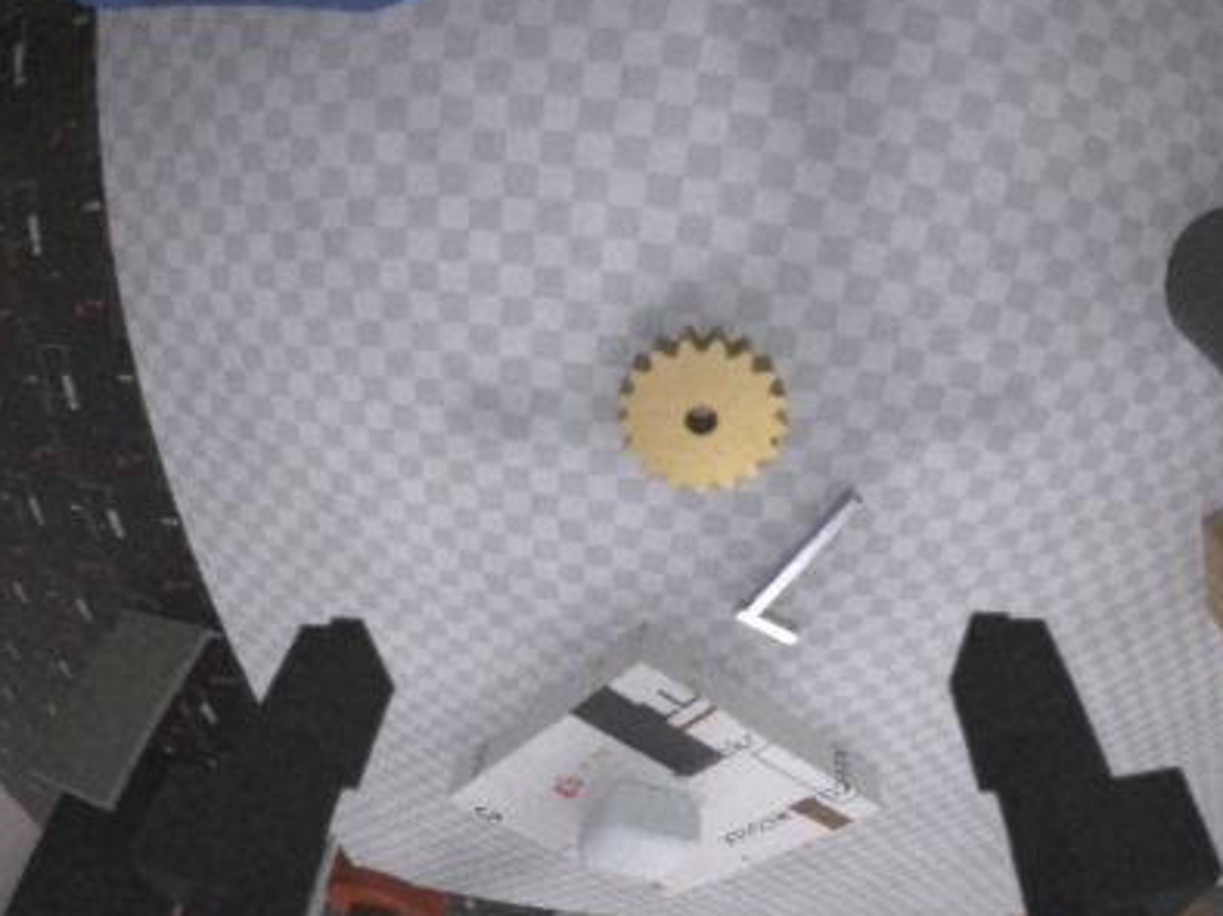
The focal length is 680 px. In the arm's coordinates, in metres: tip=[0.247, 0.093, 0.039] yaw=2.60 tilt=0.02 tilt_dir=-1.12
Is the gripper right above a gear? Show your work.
Gear: at (703, 383)
Spot straight below the gripper: (681, 430)
Offset right in the image ≈ 0.007 m
Offset up in the image ≈ 0.014 m
Image right, in the arm's axes = (cos(yaw), sin(yaw)) = (cos(2.60), sin(2.60)) = (-0.857, 0.516)
Image up, in the arm's axes = (-sin(yaw), cos(yaw)) = (-0.516, -0.857)
Move = offset right * image right + offset up * image up = 0.007 * (-0.857, 0.516) + 0.014 * (-0.516, -0.857) = (-0.013, -0.008) m
New position = tip + move = (0.247, 0.093) + (-0.013, -0.008) = (0.234, 0.085) m
Length of the move = sqrt((-0.013)^2 + (-0.008)^2) = 0.015 m
Lined up (within 0.02 m)? 0.015 < 0.02, so yes
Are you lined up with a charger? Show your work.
Charger: at (640, 830)
Spot straight below the gripper: (681, 430)
Offset right in the image ≈ -0.021 m
Offset up in the image ≈ -0.155 m
Image right, in the arm's axes = (cos(yaw), sin(yaw)) = (cos(2.60), sin(2.60)) = (-0.857, 0.516)
Image up, in the arm's axes = (-sin(yaw), cos(yaw)) = (-0.516, -0.857)
Move = offset right * image right + offset up * image up = -0.021 * (-0.857, 0.516) + (-0.155) * (-0.516, -0.857) = (0.098, 0.122) m
New position = tip + move = (0.247, 0.093) + (0.098, 0.122) = (0.345, 0.215) m
Length of the move = sqrt(0.098^2 + 0.122^2) = 0.156 m
Lined up (within 0.02 m)? 0.156 >= 0.02, so no
